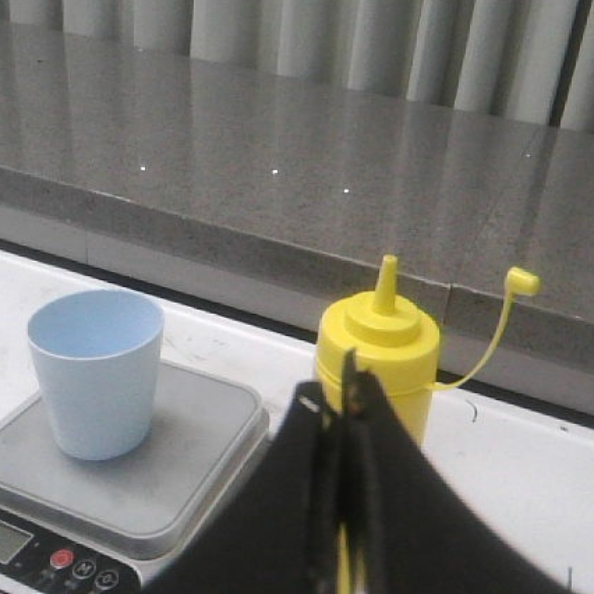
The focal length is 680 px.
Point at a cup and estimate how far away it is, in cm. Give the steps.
Position in the image: (96, 339)
Opposite edges: (95, 290), (95, 459)
Size in pixels = 459 - 290 = 169 px
Actual size ≈ 10.0 cm
Distance from the camera = focal length · actual size / size in pixels = 680 · 10.0 / 169 = 40.2 cm
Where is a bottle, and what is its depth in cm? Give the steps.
Position in the image: (393, 336)
Opposite edges: (318, 333), (438, 356)
Size in pixels = √((438 - 318)² + (356 - 333)²) = 122 px
Actual size ≈ 6.1 cm
Distance from the camera = focal length · actual size / size in pixels = 680 · 6.1 / 122 = 34.0 cm
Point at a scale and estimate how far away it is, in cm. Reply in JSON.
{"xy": [34, 518], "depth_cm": 39.1}
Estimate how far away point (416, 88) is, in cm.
115.7
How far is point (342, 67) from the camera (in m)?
1.215
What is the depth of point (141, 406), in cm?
40.8
